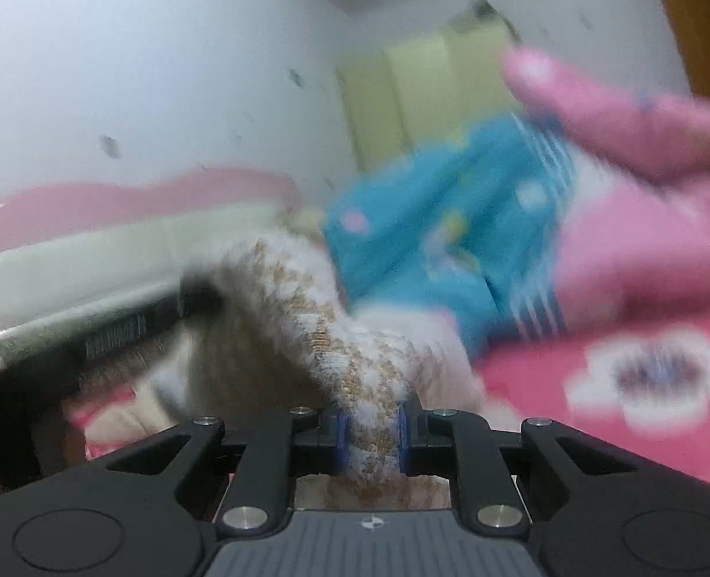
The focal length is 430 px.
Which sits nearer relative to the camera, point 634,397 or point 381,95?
point 634,397

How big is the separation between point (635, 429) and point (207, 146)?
63.64 inches

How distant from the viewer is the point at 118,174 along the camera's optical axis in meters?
1.228

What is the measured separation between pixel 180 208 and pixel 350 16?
1.935m

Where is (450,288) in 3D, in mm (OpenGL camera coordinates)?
(155, 0, -695)

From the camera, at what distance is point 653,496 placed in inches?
2.12

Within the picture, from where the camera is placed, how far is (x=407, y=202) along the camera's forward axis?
0.928 m

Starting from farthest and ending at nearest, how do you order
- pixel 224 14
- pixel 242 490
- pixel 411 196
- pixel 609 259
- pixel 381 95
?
pixel 381 95, pixel 224 14, pixel 411 196, pixel 609 259, pixel 242 490

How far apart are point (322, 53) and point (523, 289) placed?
2094mm

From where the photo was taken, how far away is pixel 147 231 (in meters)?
1.251

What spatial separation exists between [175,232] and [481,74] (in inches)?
65.29

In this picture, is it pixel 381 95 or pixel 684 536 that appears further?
pixel 381 95

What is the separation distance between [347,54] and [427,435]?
2736 millimetres

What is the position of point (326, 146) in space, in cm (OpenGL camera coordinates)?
(-15.5, 74.1, -219.0)

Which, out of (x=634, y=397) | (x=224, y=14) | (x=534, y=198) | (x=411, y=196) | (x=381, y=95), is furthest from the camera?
(x=381, y=95)

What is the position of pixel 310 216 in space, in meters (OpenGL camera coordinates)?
(-0.164, 0.262, -1.561)

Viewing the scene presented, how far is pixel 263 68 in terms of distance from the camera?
5.999 feet

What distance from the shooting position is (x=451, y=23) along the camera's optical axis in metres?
2.193

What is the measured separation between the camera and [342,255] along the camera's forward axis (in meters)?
0.945

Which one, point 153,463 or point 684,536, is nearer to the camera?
point 684,536

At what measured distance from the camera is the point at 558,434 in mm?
83

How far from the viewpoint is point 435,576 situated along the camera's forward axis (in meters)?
0.047

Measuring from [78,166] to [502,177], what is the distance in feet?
3.929
